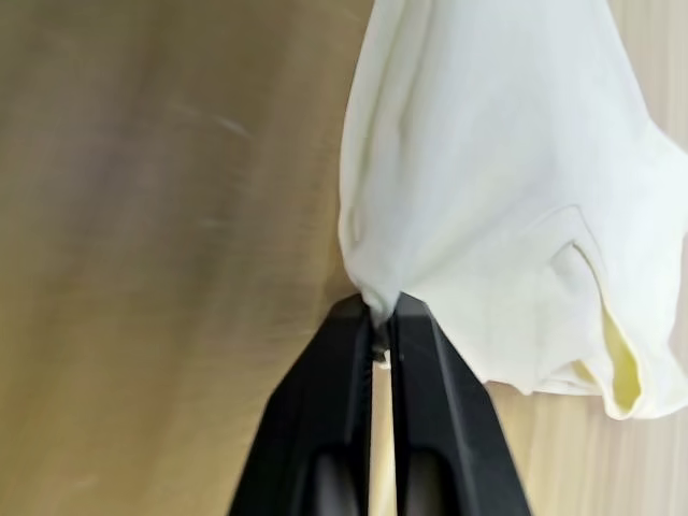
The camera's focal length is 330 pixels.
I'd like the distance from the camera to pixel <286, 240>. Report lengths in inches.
Maybe 3.9 inches.
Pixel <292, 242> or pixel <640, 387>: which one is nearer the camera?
Pixel <292, 242> is closer.
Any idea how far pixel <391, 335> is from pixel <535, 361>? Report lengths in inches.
approx 4.9 inches
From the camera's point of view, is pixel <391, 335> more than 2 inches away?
Yes
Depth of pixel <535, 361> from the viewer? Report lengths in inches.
Looks like 6.3 inches.
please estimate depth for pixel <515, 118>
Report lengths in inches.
About 5.9 inches.
